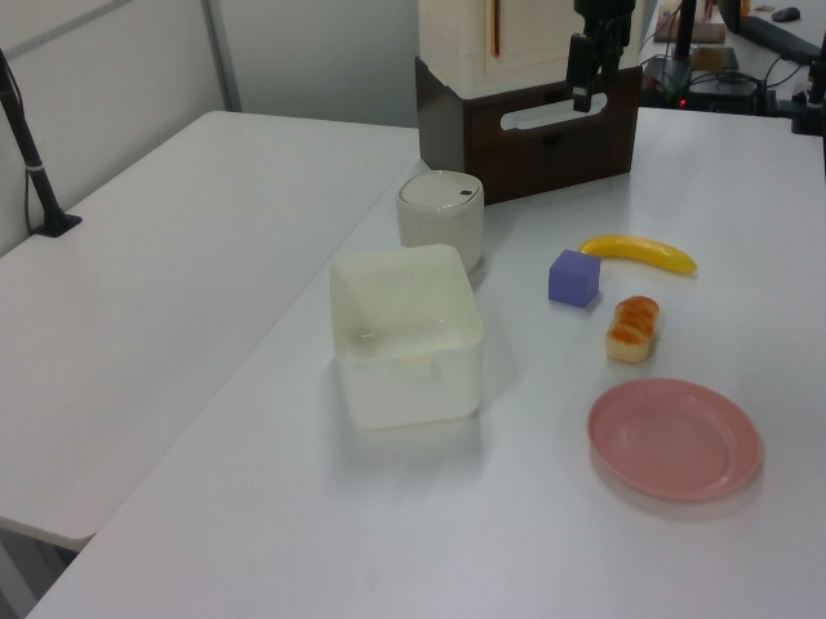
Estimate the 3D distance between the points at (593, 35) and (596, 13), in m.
0.026
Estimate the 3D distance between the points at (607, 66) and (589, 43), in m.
0.134
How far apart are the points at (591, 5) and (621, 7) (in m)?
0.035
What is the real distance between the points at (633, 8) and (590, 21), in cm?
5.4
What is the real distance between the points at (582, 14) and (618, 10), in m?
0.043
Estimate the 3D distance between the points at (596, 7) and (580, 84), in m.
0.090
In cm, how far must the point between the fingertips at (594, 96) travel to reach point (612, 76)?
4.6
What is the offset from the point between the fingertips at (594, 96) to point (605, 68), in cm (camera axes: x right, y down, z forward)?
1.9, -4.1, 1.6
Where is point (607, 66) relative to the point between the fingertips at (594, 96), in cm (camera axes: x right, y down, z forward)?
2.0, -4.4, 1.3
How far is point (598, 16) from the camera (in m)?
0.950
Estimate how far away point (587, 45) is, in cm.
94.4
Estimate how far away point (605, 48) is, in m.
0.980
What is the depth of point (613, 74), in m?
1.067
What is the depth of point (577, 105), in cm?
101.2
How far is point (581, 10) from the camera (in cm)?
96.1
